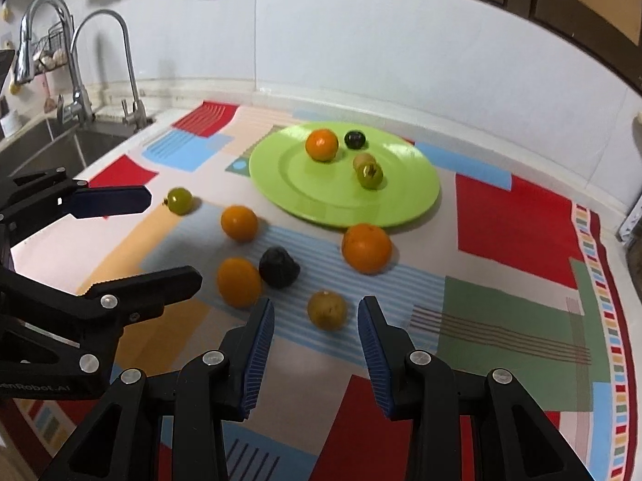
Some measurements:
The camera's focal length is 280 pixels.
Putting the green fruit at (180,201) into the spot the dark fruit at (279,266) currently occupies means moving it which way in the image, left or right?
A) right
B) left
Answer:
A
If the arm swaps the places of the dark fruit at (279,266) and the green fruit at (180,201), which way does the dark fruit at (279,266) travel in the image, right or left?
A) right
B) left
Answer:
B
